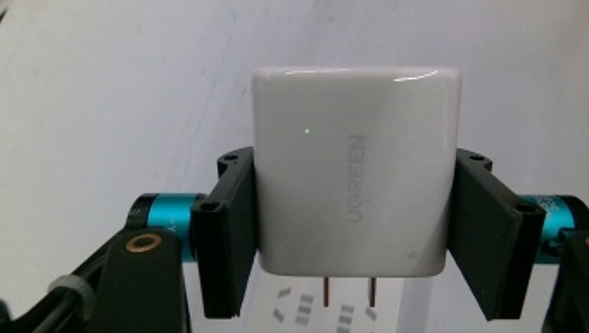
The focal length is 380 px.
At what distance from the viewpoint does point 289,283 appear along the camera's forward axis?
229 mm

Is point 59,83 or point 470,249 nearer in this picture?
point 470,249

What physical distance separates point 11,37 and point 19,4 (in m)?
0.034

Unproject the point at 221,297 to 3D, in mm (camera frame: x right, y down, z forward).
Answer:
(-14, 26, 75)

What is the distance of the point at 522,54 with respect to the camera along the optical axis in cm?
29.5

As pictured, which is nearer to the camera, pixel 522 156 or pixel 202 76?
pixel 522 156

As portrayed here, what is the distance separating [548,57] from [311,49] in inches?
7.60

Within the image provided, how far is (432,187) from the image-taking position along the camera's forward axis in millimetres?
83

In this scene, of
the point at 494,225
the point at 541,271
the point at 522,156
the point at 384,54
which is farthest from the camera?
the point at 384,54

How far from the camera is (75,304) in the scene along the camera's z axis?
6.5 centimetres

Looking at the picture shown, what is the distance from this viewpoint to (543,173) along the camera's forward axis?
0.266 metres

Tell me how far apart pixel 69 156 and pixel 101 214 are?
2.20 inches

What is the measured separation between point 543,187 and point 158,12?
342 mm

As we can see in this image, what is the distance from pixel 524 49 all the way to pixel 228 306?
32.4 cm

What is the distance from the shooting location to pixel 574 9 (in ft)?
0.998

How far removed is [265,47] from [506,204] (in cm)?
27.6

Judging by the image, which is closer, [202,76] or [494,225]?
[494,225]

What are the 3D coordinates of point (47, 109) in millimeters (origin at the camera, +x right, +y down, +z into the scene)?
(-198, -46, 312)

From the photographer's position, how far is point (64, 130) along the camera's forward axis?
0.305 metres

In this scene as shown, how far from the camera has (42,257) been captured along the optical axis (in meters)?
0.275

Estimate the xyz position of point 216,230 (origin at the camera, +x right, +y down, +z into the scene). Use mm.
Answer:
(-14, 12, 70)

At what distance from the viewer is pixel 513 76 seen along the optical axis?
29.0 cm

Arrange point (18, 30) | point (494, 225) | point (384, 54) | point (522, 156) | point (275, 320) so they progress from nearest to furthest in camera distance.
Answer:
1. point (494, 225)
2. point (275, 320)
3. point (522, 156)
4. point (384, 54)
5. point (18, 30)
